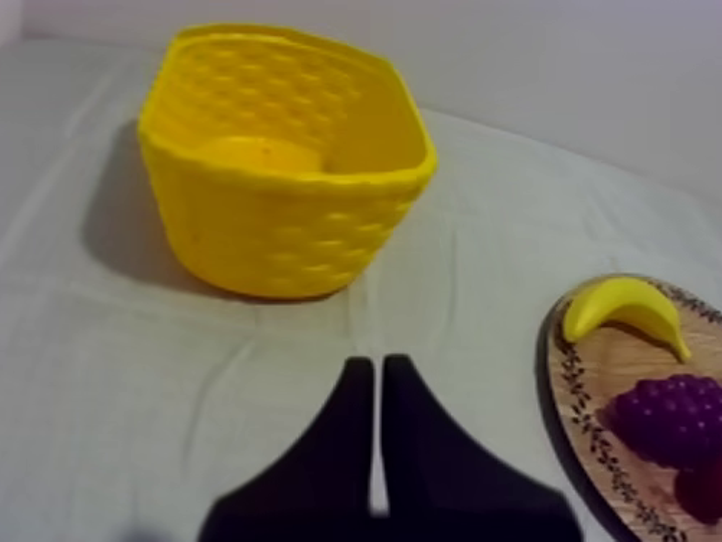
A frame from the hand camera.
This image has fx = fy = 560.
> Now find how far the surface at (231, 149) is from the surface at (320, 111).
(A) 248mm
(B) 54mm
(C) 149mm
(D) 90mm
(D) 90mm
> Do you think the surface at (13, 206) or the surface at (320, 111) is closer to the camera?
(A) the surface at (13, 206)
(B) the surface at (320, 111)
(A) the surface at (13, 206)
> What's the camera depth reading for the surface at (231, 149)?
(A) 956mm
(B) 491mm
(B) 491mm
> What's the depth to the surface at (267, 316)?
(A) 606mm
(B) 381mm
(B) 381mm
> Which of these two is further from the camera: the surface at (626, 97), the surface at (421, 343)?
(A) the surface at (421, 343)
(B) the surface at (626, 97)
(B) the surface at (626, 97)
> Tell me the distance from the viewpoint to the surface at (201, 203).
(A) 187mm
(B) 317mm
(B) 317mm
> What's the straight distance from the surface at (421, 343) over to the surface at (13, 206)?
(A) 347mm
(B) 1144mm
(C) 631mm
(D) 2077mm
(A) 347mm
